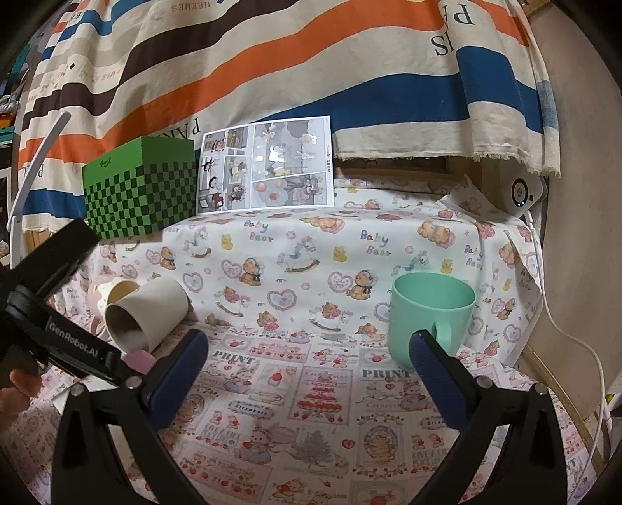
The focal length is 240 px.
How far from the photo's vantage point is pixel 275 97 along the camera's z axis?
1.066 ft

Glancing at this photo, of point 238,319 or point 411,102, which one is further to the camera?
point 238,319

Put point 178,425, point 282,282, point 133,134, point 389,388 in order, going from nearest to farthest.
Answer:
point 178,425 → point 389,388 → point 282,282 → point 133,134

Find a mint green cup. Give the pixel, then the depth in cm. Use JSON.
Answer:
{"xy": [431, 315], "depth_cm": 17.8}

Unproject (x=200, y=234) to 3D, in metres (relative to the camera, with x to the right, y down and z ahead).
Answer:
(-0.135, -0.034, 0.271)

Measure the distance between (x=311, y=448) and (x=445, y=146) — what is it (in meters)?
0.335

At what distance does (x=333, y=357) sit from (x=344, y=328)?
4.9cm

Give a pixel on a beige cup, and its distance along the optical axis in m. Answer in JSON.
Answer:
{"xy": [143, 315], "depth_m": 0.220}

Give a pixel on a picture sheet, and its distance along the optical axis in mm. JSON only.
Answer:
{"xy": [268, 166], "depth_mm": 344}

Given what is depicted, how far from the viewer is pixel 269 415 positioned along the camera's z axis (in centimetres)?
17.8

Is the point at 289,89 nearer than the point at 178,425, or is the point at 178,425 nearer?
the point at 178,425

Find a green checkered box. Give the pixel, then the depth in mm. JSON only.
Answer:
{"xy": [140, 186], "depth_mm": 237}

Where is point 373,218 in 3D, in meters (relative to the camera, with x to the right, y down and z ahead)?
(0.071, -0.048, 0.254)

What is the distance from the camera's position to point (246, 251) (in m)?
0.269

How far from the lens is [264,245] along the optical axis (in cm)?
26.5

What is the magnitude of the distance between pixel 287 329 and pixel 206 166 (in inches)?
11.60

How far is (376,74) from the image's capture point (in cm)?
22.3

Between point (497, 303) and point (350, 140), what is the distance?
30.7 cm

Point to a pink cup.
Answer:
[97, 291]

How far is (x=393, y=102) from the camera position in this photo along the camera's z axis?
0.233m

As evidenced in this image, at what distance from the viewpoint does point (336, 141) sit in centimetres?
33.0

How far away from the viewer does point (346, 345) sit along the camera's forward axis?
274mm
